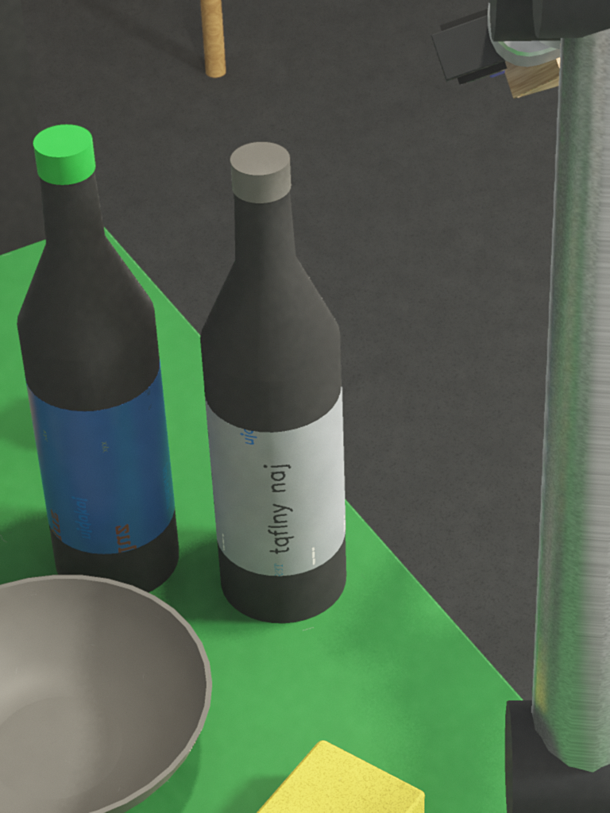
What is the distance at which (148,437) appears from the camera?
1.135 m

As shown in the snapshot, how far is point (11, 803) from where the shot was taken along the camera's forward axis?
1082 millimetres

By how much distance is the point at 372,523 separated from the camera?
2115 millimetres

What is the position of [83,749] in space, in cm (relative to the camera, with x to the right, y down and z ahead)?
(-12.2, 18.9, 110.9)

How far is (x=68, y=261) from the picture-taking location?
1062 mm

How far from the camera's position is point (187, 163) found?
2.641 metres

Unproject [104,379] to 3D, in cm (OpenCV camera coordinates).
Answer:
(-10.9, -1.4, 108.9)

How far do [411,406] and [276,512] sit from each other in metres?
1.144

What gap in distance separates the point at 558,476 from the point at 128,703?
1.323 ft

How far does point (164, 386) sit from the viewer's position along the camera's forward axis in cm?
135.0

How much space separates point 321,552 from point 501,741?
5.85 inches

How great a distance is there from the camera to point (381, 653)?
3.810 ft

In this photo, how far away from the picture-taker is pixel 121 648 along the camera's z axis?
114.5 centimetres

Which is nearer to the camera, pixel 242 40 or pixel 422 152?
pixel 422 152

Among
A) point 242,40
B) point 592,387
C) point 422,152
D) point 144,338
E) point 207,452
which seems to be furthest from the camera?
point 242,40

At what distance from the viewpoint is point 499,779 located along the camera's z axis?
1089 mm

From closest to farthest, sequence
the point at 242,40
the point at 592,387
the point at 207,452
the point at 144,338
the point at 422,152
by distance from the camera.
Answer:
the point at 592,387, the point at 144,338, the point at 207,452, the point at 422,152, the point at 242,40

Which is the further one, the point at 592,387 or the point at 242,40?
the point at 242,40

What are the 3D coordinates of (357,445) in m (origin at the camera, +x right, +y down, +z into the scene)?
(0.057, 0.043, 2.209)

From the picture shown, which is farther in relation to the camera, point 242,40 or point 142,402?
point 242,40

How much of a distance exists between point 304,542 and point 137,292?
173mm

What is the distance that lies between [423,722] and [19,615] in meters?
0.238

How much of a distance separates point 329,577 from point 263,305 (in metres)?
0.201
